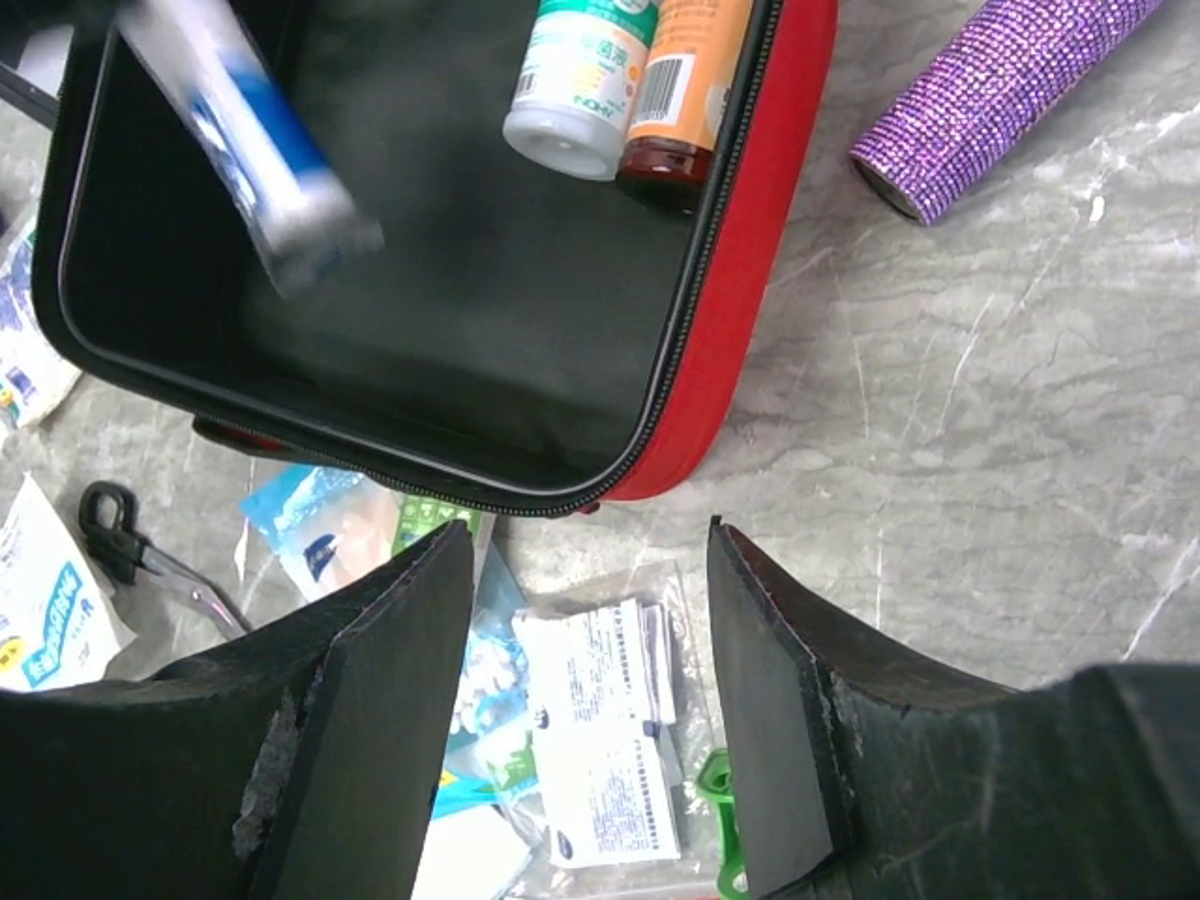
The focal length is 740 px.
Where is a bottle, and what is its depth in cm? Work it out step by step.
Pixel: (589, 45)
Edges: (523, 63), (634, 93)
Apparent size = √((634 − 523)² + (93 − 63)²) = 115 px
Real size ≈ 4.0 cm
Depth = focal length × real size / apparent size = 740 × 4.0 / 115 = 25.7 cm
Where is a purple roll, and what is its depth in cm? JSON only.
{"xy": [1022, 51], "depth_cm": 21.3}
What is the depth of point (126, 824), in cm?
5.0
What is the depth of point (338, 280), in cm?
32.6
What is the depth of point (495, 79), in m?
0.30
